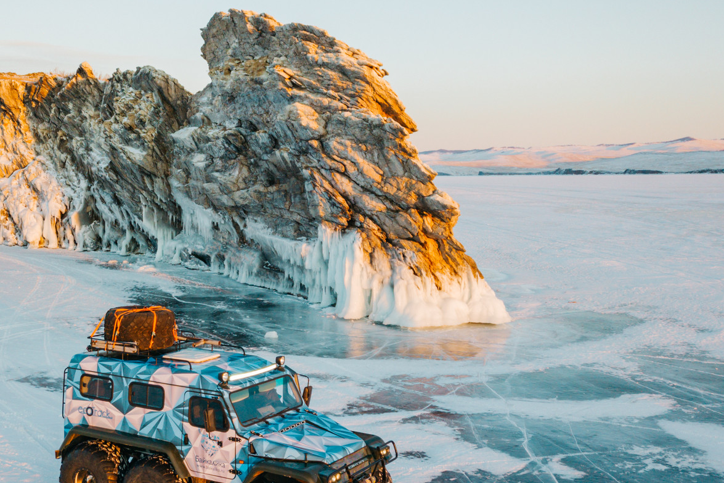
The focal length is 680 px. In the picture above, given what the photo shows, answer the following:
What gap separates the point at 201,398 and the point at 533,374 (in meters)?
12.8

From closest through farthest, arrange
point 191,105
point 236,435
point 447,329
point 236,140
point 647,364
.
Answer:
1. point 236,435
2. point 647,364
3. point 447,329
4. point 236,140
5. point 191,105

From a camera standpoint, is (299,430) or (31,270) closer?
(299,430)

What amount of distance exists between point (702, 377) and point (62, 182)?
142 feet

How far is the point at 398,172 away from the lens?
27.7 m

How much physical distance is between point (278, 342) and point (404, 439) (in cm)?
936

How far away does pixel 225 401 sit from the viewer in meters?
8.88

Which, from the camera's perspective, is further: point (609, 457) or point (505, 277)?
point (505, 277)

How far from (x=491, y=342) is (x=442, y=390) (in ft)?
19.5

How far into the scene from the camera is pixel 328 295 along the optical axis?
97.2 feet

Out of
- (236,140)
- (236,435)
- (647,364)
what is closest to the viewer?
(236,435)

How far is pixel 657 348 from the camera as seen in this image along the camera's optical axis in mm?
22699

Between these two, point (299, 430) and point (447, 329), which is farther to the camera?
point (447, 329)

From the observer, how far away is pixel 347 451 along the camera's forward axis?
8.78 m

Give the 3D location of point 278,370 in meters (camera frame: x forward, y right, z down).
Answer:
(9.80, -1.22, 1.85)

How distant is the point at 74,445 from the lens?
10044mm

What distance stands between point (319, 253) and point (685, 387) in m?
15.6

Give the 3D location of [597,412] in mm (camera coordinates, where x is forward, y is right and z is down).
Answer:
(16616, 5448, 3969)

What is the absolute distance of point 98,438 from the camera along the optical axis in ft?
31.5

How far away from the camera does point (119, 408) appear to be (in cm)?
963

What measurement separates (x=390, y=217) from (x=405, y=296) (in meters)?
3.36

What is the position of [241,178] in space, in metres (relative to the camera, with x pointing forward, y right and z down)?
(33.11, -5.93, -3.09)

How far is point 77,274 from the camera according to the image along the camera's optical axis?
3464 centimetres
